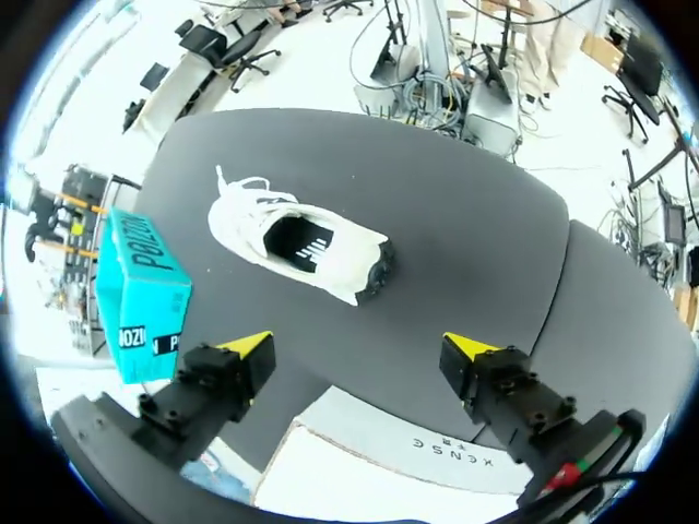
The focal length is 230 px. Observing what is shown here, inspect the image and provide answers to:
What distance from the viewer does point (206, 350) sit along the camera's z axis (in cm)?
7.0

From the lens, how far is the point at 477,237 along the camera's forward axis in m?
0.253

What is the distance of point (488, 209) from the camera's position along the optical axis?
9.94 inches

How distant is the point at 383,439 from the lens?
0.191 m

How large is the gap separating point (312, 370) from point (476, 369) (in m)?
0.267

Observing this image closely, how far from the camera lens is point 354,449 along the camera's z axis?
0.163 meters

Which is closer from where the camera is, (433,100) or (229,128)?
(229,128)

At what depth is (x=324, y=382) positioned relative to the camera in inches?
10.99

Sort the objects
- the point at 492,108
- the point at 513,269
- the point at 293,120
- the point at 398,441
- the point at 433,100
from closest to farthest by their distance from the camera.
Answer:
the point at 398,441
the point at 513,269
the point at 293,120
the point at 492,108
the point at 433,100

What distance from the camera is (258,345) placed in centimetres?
8.7

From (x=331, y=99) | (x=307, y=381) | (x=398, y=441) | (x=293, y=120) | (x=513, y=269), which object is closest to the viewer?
(x=398, y=441)

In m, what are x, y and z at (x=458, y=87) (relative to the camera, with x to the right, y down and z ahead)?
(0.471, -0.769, 0.759)

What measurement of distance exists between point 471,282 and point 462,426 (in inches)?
7.74

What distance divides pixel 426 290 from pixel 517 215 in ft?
0.516

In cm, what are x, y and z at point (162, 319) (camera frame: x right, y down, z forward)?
(-38.0, 12.4, 32.2)

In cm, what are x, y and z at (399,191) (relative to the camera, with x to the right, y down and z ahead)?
(5.8, -8.5, 28.8)

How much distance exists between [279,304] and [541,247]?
1.213 feet

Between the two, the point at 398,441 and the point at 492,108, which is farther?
the point at 492,108

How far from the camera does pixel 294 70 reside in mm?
1485

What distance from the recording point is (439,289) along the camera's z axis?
25.8 centimetres

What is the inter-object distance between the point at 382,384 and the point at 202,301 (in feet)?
1.159

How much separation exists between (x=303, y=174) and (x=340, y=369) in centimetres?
28.9

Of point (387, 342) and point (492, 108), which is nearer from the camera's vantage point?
point (387, 342)
